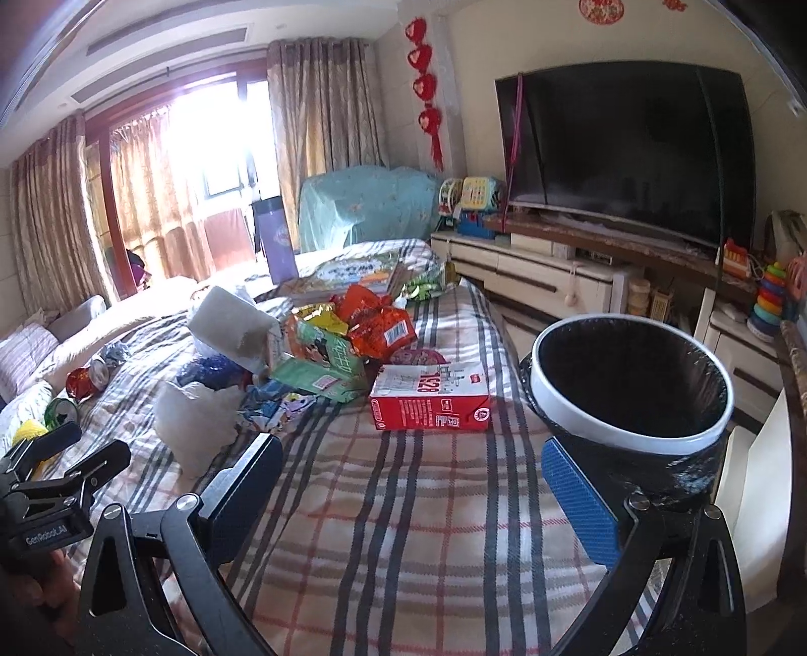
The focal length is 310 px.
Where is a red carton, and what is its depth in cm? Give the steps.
Location: (431, 399)
Edge pixels: (370, 400), (489, 395)
Span in the image = sqrt((489 - 370)^2 + (400 - 395)^2) = 119 px
True span ≈ 8.3 cm
Distance = focal length * true span / span in the image = 310 * 8.3 / 119 = 21.6 cm
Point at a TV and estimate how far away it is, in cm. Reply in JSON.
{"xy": [631, 152], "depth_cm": 77.1}
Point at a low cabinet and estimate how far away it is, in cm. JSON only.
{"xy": [545, 283], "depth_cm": 119.6}
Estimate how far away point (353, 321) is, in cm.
28.4
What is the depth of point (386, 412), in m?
0.22
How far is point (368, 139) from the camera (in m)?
2.28
